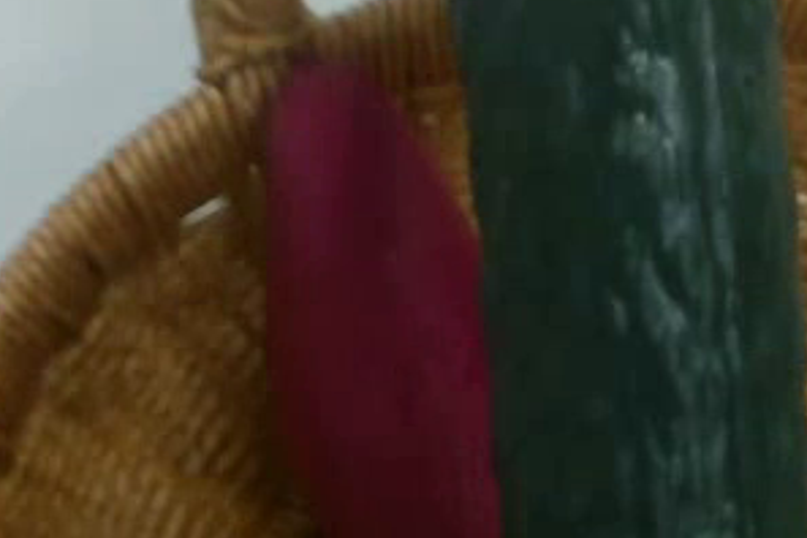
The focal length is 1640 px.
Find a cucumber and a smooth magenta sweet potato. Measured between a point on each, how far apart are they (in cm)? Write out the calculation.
Cucumber: at (642, 370), depth: about 14.7 cm
Smooth magenta sweet potato: at (376, 357), depth: about 25.7 cm
Difference across the image: about 2.7 cm
Depth difference = 25.7 - 14.7 = 11.0 cm
Total distance = sqrt(difference across the image^2 + depth difference^2) = sqrt(2.7^2 + 11.0^2) = 11.3 cm
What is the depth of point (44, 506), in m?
0.290
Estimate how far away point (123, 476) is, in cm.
29.7
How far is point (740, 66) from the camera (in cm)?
14.9
